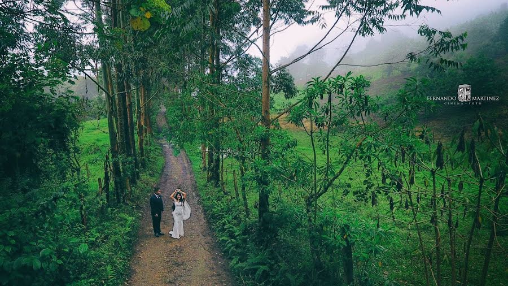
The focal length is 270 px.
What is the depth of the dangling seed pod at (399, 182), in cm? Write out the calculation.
Endpoints: (399, 175), (399, 191)
Real size: about 28.4 cm
Size in pixels = 191 - 175 = 16 px
Depth = focal length * real size / size in pixels = 270 * 28.4 / 16 = 479.2 cm
